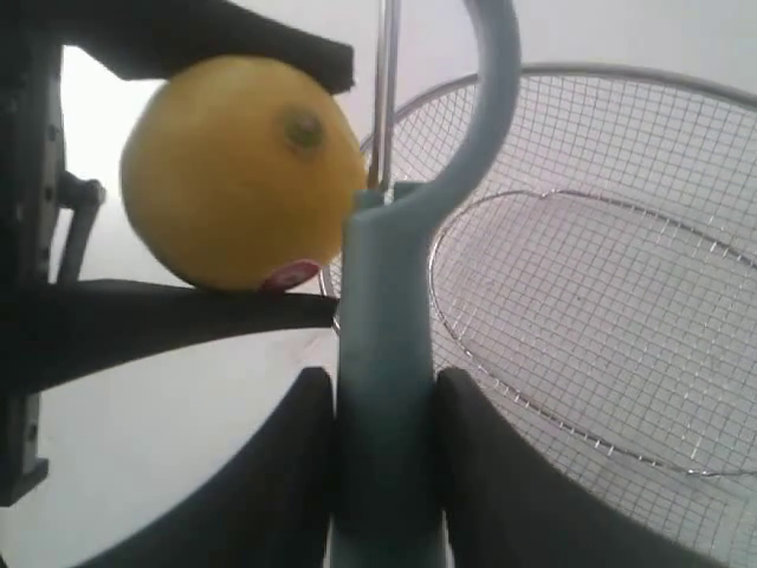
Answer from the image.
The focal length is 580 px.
the depth move for the lemon to reach the basket at (591, 297), relative to the camera, is farther
In the frame, the lemon relative to the basket at (591, 297) is on the left.
The basket at (591, 297) is the target; the vertical direction the lemon needs to travel in the image is down.
